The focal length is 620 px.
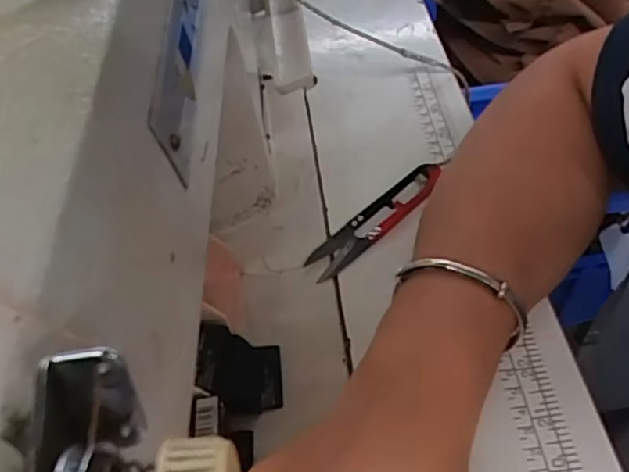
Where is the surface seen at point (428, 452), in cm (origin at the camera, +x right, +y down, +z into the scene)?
(4.3, 8.2, 23.4)

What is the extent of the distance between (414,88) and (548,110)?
0.512 feet

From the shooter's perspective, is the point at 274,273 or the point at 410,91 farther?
the point at 410,91

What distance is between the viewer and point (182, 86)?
0.564ft

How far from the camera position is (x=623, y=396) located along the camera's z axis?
1.120 metres

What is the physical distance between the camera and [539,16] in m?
0.589

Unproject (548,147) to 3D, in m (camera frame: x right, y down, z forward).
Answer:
(0.119, -0.045, 0.317)

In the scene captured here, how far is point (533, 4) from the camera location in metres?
0.589

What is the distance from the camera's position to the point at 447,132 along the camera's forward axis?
421 mm

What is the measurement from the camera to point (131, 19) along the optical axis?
0.155 metres

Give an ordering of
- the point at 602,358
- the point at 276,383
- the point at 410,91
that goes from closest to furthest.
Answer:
the point at 276,383
the point at 410,91
the point at 602,358

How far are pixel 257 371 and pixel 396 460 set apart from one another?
10.8 cm

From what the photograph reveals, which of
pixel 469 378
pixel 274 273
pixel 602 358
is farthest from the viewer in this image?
pixel 602 358

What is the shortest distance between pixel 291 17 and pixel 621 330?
3.010 ft

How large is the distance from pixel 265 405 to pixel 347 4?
0.464m

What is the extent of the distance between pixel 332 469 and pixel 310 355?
10.5 cm

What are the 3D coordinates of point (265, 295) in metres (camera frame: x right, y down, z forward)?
(-0.028, 0.034, 0.352)

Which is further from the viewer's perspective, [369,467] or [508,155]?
[508,155]

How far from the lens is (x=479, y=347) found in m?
0.266

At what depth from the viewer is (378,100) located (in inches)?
18.07

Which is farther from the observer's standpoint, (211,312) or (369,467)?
(211,312)

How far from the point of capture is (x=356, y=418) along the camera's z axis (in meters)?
0.245

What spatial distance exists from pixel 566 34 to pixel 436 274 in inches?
16.36
